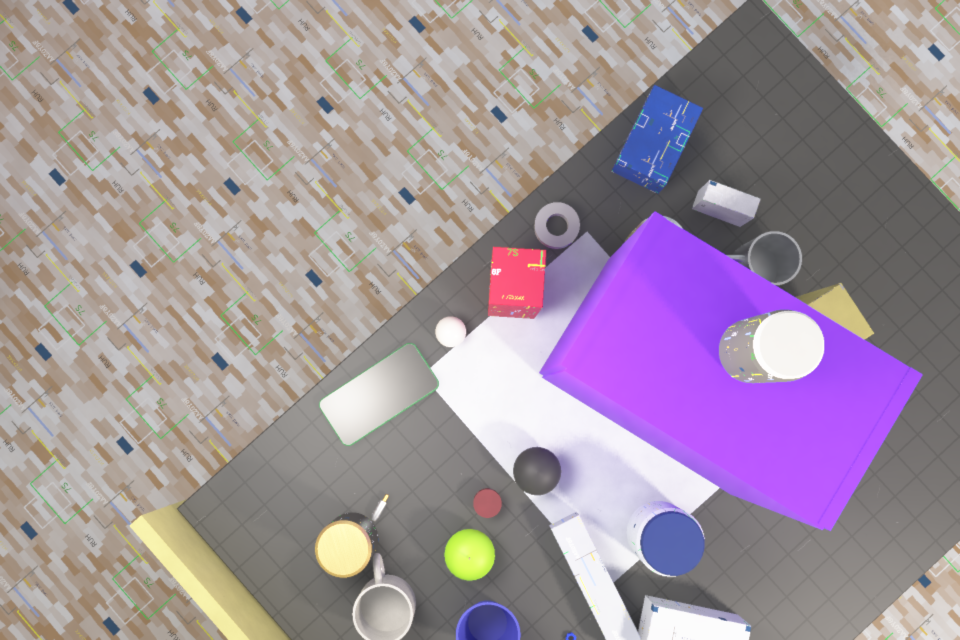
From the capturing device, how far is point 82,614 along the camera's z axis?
2473mm

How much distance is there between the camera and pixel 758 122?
5.292ft

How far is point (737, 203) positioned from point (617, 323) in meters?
0.440

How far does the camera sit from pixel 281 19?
256.5cm

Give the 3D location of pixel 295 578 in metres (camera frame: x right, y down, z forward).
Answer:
(-0.258, 0.362, 1.567)

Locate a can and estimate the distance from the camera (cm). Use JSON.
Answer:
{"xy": [346, 544], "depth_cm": 146.2}

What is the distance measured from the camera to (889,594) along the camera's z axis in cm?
156.8

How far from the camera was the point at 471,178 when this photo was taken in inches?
100.07

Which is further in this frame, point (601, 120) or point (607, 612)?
point (601, 120)

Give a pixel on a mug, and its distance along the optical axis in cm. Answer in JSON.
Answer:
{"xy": [384, 606], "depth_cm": 156.1}

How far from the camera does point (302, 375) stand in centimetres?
251.0

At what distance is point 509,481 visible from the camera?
1.577 m

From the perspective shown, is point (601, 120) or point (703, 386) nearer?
point (703, 386)

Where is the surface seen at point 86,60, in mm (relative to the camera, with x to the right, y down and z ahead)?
(-899, -593, 2558)

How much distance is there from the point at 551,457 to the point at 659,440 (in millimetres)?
217

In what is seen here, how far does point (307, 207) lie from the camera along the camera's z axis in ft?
8.321

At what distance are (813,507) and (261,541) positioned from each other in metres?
0.780

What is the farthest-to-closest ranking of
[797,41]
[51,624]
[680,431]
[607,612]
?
[51,624] > [797,41] > [607,612] > [680,431]

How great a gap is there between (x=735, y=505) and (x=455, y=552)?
1.317ft
